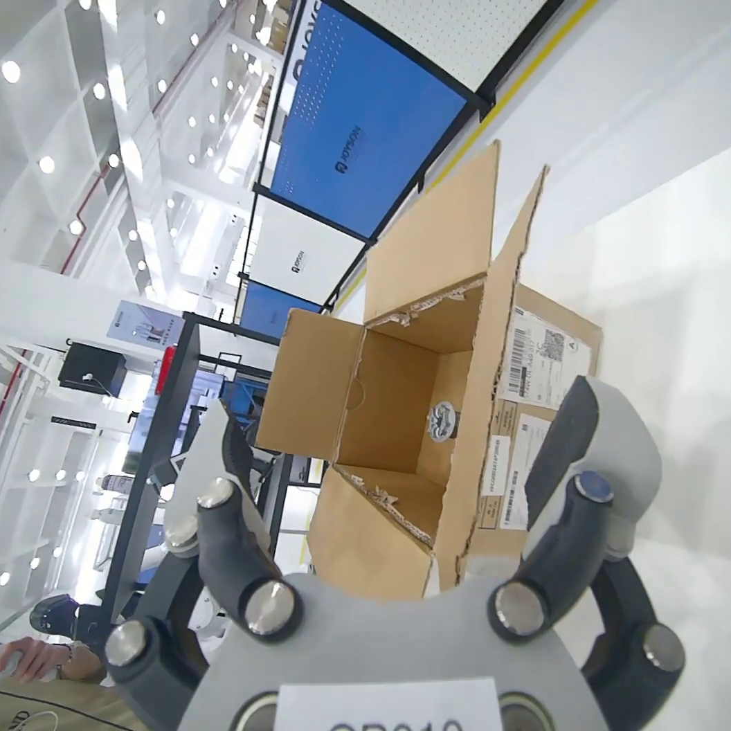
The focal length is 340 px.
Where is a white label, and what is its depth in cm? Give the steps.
Position in the image: (532, 430)
Opposite edges: (511, 529), (535, 417)
Apparent size = sqrt((535 - 511)**2 + (529 - 417)**2) = 115 px
Real size ~ 9.3 cm
Distance from the camera = focal length * real size / apparent size = 340 * 9.3 / 115 = 27.5 cm
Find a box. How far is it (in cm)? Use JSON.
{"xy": [446, 323], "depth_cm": 43.7}
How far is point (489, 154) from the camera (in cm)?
30.0
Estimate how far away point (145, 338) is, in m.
2.820
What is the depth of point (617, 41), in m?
1.223
